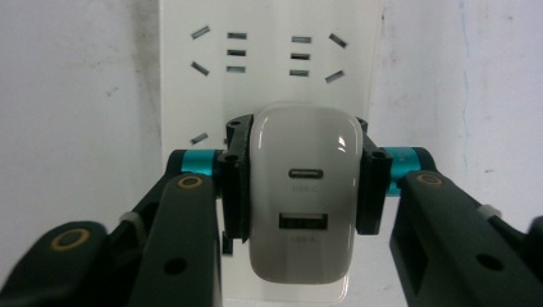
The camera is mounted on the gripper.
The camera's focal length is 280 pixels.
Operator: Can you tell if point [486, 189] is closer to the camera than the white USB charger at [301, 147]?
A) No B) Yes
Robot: A
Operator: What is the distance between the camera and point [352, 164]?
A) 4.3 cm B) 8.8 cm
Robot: B
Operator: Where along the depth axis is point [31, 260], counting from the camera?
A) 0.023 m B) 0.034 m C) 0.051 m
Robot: C
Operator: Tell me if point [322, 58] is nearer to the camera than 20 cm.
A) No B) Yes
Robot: B
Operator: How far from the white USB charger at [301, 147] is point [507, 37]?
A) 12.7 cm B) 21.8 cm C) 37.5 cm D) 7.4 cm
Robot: A
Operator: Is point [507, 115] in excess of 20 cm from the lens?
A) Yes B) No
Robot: B
